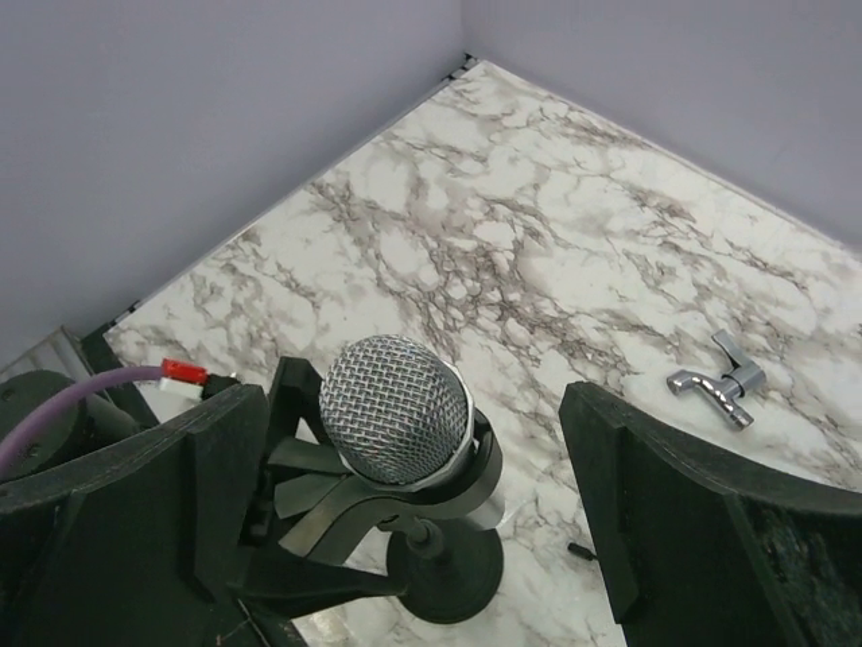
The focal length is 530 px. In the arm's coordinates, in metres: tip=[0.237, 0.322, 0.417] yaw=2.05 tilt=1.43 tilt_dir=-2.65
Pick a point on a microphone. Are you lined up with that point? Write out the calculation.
Microphone: at (396, 407)
Going straight down, the gripper lands at: (445, 482)
Offset right in the image ≈ -0.015 m
Offset up in the image ≈ 0.019 m
Image right, in the arm's axes = (cos(yaw), sin(yaw)) = (cos(2.05), sin(2.05)) = (-0.461, 0.887)
Image up, in the arm's axes = (-sin(yaw), cos(yaw)) = (-0.887, -0.461)
Move = offset right · image right + offset up · image up = -0.015 · (-0.461, 0.887) + 0.019 · (-0.887, -0.461) = (-0.010, -0.022) m
Target = tip + move = (0.237, 0.322) + (-0.010, -0.022) = (0.227, 0.300) m
Length of the move = √((-0.010)² + (-0.022)²) = 0.024 m
Lined up (within 0.02 m)? 0.024 ≥ 0.02, so no
